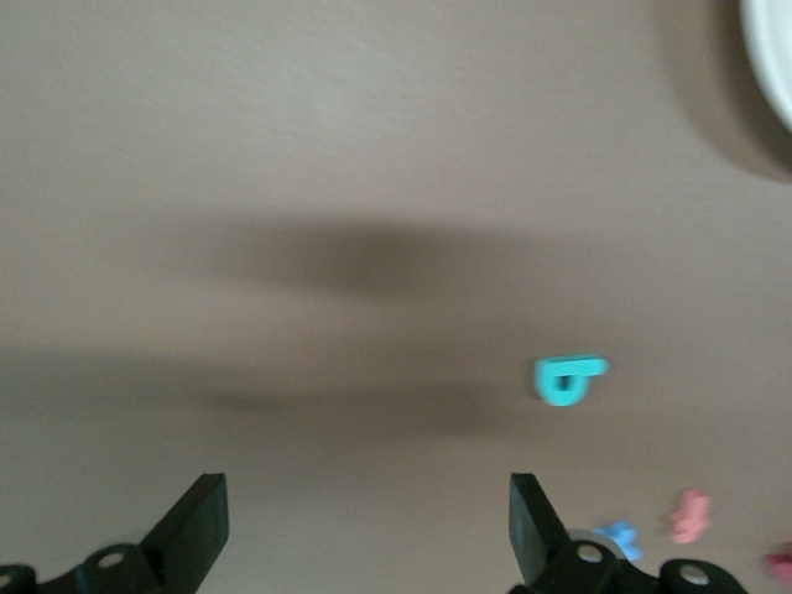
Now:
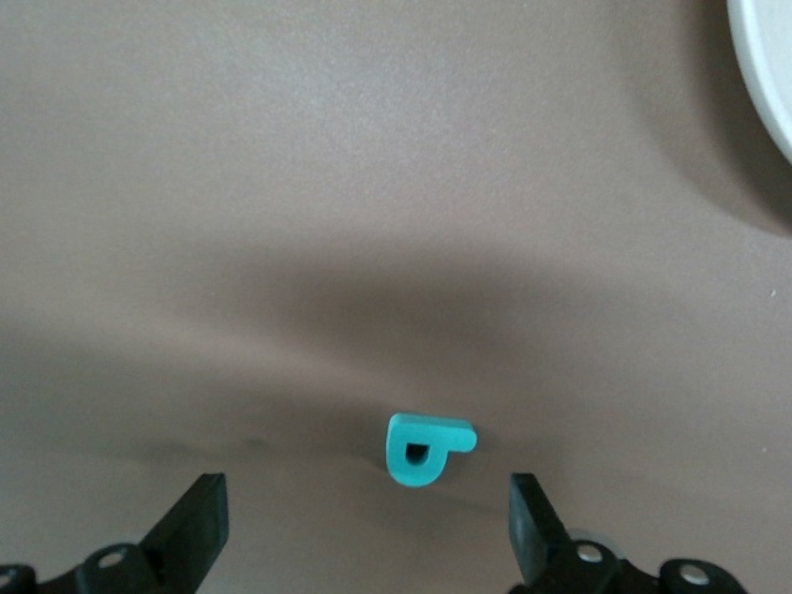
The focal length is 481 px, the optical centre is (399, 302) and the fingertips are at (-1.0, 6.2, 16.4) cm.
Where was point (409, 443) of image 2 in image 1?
[557, 376]
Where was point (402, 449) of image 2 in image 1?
[552, 381]
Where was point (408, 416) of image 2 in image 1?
[553, 358]
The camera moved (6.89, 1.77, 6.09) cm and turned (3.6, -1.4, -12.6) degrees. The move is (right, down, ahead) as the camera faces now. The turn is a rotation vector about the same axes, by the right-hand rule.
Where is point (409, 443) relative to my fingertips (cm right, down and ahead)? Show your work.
Match in image 1: (557, 376)
Lens distortion: small
With the camera's turn undone = (557, 376) rotated by (-3.6, 1.4, 12.6) degrees = (549, 443)
Disparity in x = 549 - 409 = 140 px
Pixels from centre = 549 - 399 = 150 px
Depth = (focal length * move right - pixels from centre * move ahead) / disparity = (481 * 6.89 - 150 * 6.09) / 140 = (3314.09 - 913.5) / 140 = 2400.59 / 140 = 17.1 cm
Right of the camera = (x - centre x) * depth / focal length = (409 - 399) * 17.1 / 481 = 0.4 cm
Down from the camera = (y - centre y) * depth / focal length = (443 - 302) * 17.1 / 481 = 5.0 cm
From the fingertips = (right, down, depth) - fingertips = (0.4, 5.0, 17.1) - (-1.0, 6.2, 16.4) = (1.4, -1.2, 0.7) cm
Between the fingers? maybe
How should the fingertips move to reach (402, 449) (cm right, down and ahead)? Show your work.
Match in image 1: (552, 381)
Lens distortion: small
With the camera's turn undone = (552, 381) rotated by (-3.6, 1.4, 12.6) degrees = (542, 447)
Disparity in x = 542 - 402 = 140 px
Pixels from centre = 542 - 399 = 143 px
Depth = (focal length * move right - pixels from centre * move ahead) / disparity = (481 * 6.89 - 143 * 6.09) / 140 = (3314.09 - 870.87) / 140 = 2443.22 / 140 = 17.5 cm
Right of the camera = (x - centre x) * depth / focal length = (402 - 399) * 17.5 / 481 = 0.1 cm
Down from the camera = (y - centre y) * depth / focal length = (449 - 302) * 17.5 / 481 = 5.3 cm
From the fingertips = (right, down, depth) - fingertips = (0.1, 5.3, 17.5) - (-1.0, 6.2, 16.4) = (1.1, -0.9, 1.1) cm
Between the fingers? maybe
